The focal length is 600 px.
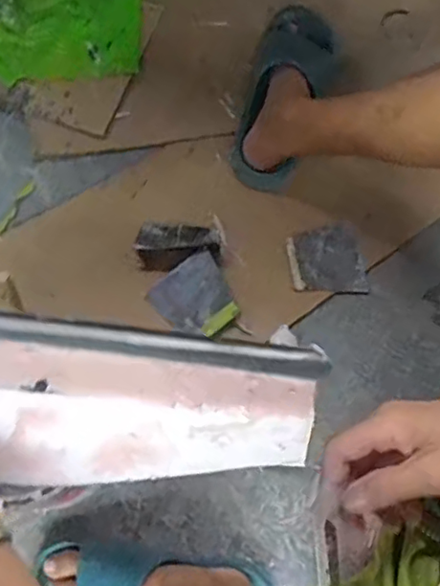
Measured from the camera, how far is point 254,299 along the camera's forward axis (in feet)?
2.603

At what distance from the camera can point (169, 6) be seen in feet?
3.130

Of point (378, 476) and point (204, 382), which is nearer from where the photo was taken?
point (204, 382)

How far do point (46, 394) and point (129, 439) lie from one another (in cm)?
5.1

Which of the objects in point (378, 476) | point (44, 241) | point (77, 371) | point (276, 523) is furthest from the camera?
point (44, 241)

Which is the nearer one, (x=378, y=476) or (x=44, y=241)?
(x=378, y=476)

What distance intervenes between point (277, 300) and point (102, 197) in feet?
0.935

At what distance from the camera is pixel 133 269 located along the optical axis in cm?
81.3

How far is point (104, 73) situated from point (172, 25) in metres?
0.146

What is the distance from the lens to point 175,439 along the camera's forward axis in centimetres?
33.2

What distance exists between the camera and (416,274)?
80.0 centimetres

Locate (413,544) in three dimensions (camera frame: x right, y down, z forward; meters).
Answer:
(0.137, 0.177, 0.421)

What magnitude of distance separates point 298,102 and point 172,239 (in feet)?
0.788

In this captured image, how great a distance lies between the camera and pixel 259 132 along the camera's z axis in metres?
0.781

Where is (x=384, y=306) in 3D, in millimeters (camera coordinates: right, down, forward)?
(220, 19, 802)

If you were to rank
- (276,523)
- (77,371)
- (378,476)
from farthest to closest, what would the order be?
1. (276,523)
2. (378,476)
3. (77,371)

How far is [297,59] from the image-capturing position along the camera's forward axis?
2.910 ft

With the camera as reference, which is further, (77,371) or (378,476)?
(378,476)

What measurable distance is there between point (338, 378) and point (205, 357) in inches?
19.91

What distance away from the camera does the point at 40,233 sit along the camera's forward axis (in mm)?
817

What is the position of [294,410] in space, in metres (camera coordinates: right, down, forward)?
(0.041, 0.065, 0.332)

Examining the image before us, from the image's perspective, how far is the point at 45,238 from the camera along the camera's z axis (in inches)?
32.28

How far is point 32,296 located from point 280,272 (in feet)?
1.100
